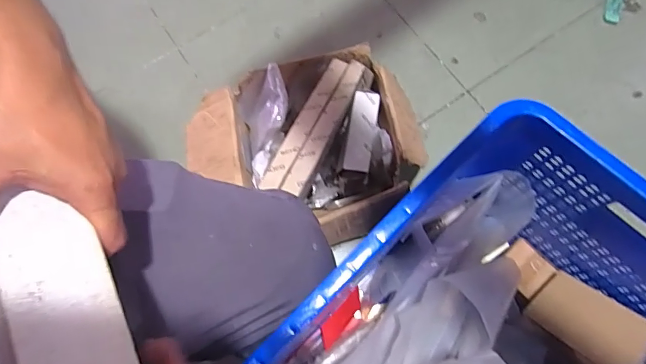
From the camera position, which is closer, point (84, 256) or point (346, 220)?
point (84, 256)

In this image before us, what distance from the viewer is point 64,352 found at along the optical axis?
0.803 feet

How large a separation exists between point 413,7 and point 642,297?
0.639m

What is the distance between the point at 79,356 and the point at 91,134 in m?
0.142

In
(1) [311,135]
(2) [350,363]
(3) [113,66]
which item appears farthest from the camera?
(3) [113,66]

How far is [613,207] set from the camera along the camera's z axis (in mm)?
459

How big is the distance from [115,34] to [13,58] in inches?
26.59

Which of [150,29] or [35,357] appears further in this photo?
[150,29]

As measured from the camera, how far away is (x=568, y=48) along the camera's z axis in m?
0.831

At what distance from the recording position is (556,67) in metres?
0.822

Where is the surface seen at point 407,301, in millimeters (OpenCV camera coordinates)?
(106, 149, 536)

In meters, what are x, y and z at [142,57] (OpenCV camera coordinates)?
(-0.358, -0.247, 0.853)

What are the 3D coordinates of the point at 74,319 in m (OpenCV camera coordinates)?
(-0.149, 0.082, 0.257)

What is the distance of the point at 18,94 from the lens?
0.870 ft

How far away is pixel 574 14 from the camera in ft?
2.789

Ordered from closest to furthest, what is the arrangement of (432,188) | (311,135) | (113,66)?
(432,188)
(311,135)
(113,66)

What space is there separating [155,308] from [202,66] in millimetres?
589

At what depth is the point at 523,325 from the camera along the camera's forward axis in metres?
0.592

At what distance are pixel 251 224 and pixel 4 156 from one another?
0.216m

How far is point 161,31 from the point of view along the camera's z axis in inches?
33.97

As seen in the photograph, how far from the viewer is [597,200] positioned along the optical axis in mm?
471

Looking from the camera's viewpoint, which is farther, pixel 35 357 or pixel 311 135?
pixel 311 135

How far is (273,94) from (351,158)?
157mm
